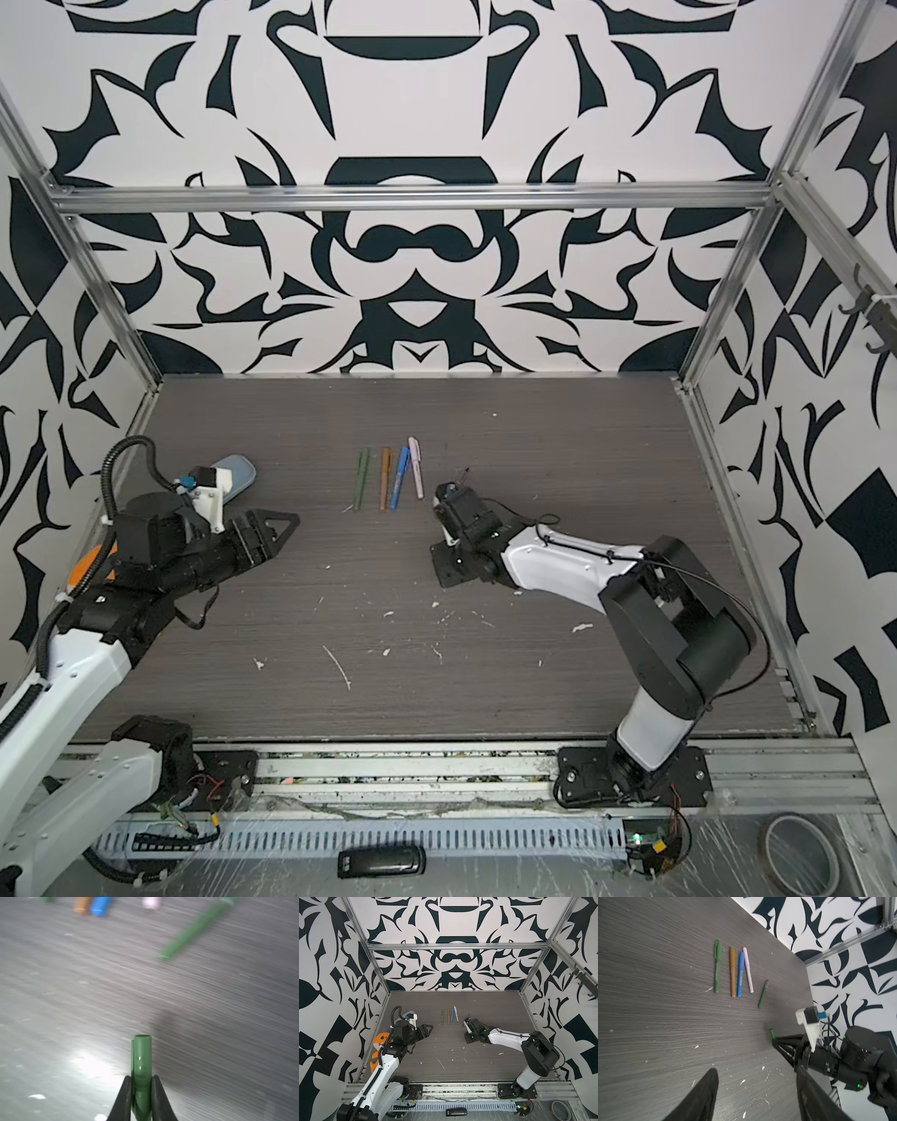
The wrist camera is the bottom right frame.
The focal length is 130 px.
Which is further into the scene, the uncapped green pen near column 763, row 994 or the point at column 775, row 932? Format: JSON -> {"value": "point at column 775, row 932"}
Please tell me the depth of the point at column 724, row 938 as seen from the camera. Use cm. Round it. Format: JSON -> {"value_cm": 36}
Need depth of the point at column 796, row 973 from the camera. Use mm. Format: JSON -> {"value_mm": 687}
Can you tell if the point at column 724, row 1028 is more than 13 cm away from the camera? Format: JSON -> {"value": true}
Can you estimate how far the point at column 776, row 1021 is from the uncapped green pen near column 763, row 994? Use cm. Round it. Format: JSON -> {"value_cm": 11}
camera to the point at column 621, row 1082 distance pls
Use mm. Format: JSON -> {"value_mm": 175}
